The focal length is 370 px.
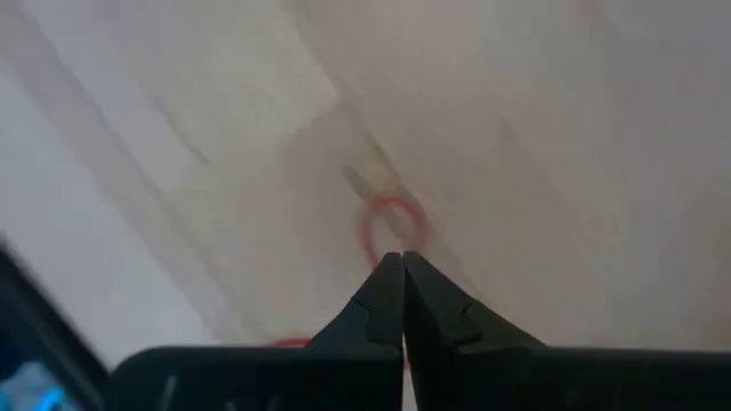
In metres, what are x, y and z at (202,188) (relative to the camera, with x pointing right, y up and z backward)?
(-0.075, 0.008, -0.172)

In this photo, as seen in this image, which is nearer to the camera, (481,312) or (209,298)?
(481,312)

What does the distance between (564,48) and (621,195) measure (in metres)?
0.06

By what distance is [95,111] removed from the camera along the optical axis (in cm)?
17.1

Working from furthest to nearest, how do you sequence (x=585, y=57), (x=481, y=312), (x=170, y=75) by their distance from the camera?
(x=170, y=75) → (x=585, y=57) → (x=481, y=312)

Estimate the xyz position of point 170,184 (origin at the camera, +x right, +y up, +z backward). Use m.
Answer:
(-0.091, 0.010, -0.174)

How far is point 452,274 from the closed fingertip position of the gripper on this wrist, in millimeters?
60

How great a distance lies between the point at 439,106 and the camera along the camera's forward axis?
0.15 metres

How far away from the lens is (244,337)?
0.18 m

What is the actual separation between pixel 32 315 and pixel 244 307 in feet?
0.40

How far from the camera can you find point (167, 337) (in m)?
0.19

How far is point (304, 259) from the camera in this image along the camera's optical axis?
0.560ft

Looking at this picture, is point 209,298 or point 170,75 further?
point 209,298

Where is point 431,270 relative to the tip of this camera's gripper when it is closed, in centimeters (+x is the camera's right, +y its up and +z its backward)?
(0.4, 0.4, 2.4)

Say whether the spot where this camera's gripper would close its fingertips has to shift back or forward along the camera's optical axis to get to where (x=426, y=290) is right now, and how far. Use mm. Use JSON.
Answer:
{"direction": "back", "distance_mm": 32}

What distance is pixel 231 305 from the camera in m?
0.18

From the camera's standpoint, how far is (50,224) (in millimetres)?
188

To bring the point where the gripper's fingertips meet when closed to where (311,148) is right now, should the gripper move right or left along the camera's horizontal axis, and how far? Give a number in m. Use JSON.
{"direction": "left", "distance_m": 0.034}

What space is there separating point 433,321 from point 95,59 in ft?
0.61

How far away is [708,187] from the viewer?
139 millimetres

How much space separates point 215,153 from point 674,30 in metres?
0.18

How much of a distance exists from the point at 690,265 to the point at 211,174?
20.4cm

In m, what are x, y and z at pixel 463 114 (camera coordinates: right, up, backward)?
(0.039, 0.036, -0.148)

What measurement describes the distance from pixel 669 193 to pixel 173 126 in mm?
208

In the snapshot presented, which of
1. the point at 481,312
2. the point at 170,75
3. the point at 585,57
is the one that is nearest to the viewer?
the point at 481,312

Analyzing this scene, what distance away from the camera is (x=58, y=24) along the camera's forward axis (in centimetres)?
16.5

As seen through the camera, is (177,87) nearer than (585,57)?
No
